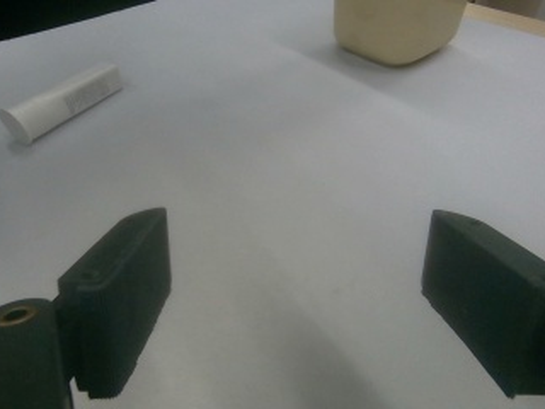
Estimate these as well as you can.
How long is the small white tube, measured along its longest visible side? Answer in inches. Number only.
3.5
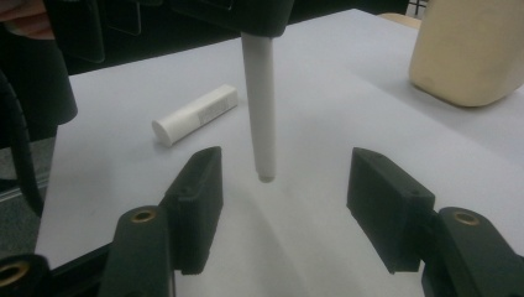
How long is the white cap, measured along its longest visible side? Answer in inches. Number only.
3.5
